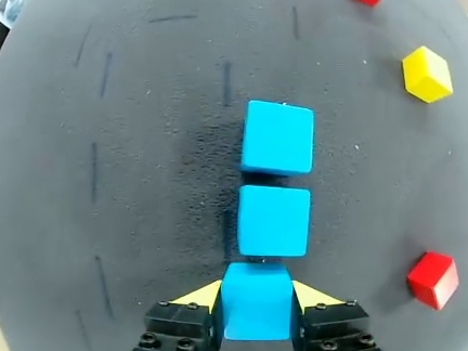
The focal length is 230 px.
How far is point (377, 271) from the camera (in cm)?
13.7
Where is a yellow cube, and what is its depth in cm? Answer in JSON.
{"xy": [425, 68], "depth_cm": 10.8}
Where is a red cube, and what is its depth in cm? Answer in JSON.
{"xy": [432, 278], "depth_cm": 11.7}
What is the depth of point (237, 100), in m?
0.12
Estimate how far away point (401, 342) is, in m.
0.14
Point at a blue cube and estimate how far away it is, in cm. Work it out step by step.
Pixel: (278, 132)
Edge pixels: (243, 135), (312, 142)
Span in the image = sqrt((312 - 243)**2 + (142 - 135)**2) = 69 px
Physical span ~ 3.1 cm
Distance = focal length * physical span / span in the image = 230 * 3.1 / 69 = 10.3 cm
